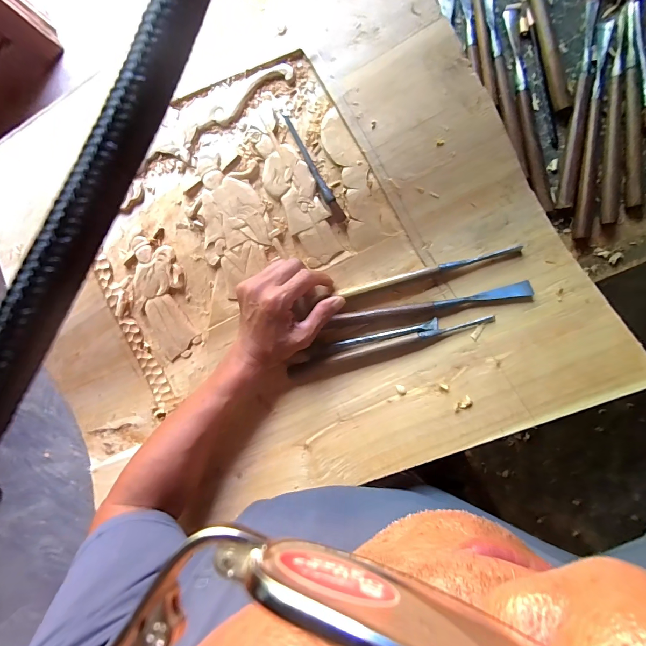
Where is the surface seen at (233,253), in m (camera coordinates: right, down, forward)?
(-0.118, -0.091, 0.439)

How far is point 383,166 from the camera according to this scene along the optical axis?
0.392 meters

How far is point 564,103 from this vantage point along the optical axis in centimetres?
39.8

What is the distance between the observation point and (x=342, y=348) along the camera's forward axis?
16.77 inches

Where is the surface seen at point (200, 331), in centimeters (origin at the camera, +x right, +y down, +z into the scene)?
(-17.3, 1.1, 47.6)

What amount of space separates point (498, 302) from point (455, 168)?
0.163m

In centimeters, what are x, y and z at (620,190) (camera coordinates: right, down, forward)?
(35.0, -15.6, 39.5)

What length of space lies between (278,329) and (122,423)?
12.56 inches

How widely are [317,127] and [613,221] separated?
0.367m

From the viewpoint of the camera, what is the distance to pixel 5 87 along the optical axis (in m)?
1.138

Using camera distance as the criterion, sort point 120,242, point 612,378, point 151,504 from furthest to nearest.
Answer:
point 120,242 → point 151,504 → point 612,378

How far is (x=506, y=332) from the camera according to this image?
0.388 meters

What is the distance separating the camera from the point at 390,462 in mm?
400

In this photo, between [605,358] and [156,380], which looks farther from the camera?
[156,380]

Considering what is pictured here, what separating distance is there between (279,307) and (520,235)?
292 millimetres

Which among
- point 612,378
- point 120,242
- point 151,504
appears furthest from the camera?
point 120,242

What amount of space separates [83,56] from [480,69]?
1.438 meters

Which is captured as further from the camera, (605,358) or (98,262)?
(98,262)

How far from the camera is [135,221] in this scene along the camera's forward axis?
0.459m

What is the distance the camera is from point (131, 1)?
1.360 meters

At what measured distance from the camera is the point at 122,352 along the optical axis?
496 millimetres

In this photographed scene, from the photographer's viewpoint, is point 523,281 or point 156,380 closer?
point 523,281

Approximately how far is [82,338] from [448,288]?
0.516 metres
